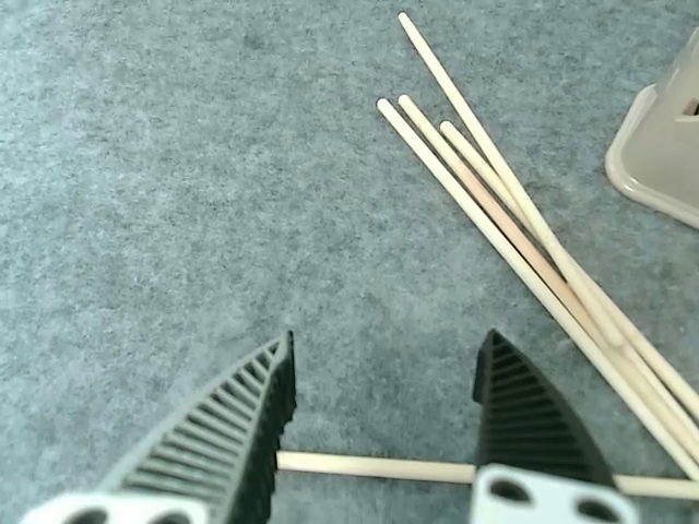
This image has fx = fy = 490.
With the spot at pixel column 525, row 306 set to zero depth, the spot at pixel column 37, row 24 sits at 6.6 cm.
